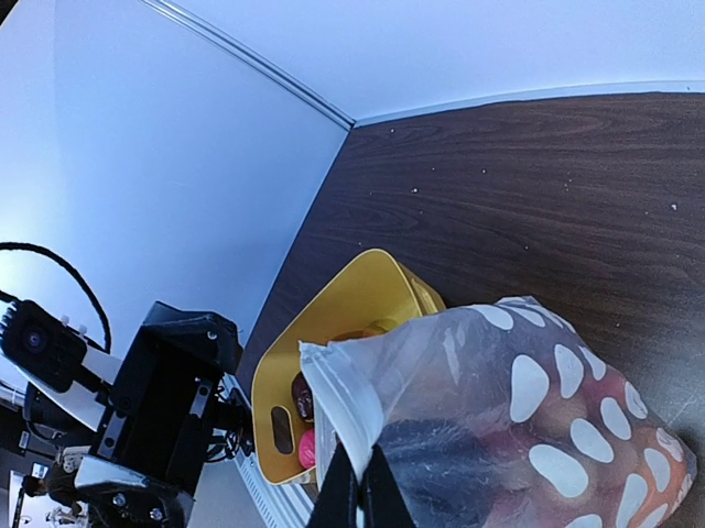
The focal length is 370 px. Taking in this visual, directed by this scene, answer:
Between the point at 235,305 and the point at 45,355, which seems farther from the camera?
the point at 235,305

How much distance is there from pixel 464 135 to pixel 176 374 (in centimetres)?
54.7

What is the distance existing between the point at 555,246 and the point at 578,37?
0.896ft

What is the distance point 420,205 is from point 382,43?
29.9cm

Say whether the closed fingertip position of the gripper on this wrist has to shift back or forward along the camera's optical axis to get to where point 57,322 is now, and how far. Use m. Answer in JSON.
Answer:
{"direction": "forward", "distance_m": 0.071}

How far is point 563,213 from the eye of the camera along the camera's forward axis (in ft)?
1.270

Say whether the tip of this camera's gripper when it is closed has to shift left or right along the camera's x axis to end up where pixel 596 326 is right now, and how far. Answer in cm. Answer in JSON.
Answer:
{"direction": "right", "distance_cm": 23.2}

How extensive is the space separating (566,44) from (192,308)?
931 millimetres

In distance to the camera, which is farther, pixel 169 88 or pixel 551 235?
pixel 169 88

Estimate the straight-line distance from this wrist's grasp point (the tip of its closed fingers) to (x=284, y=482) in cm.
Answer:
38.2

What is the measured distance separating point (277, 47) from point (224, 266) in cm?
54.2

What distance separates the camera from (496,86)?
54.0 cm

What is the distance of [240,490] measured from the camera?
65.0cm

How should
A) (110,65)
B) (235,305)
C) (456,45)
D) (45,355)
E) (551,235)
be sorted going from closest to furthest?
(45,355)
(551,235)
(456,45)
(110,65)
(235,305)

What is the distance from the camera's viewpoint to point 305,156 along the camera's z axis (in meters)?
0.954

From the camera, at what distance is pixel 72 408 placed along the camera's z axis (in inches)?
6.24

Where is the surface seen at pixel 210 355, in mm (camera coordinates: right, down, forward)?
(-76, 49, 179)

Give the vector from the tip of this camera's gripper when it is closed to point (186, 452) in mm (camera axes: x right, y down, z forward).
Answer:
(-98, 54, 85)

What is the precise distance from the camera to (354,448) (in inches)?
3.10

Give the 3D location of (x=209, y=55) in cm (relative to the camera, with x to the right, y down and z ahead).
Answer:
(-36.0, -50.2, 76.6)

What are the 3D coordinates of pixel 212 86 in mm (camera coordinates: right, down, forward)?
(-352, -424, 789)

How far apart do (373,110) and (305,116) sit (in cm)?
19.9

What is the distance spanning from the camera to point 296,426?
1.702 feet

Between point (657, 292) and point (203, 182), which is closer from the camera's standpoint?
point (657, 292)

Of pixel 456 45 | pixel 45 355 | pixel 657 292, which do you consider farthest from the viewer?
pixel 456 45

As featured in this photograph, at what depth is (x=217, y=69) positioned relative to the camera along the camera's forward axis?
785mm

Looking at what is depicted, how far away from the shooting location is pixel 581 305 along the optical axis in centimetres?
33.2
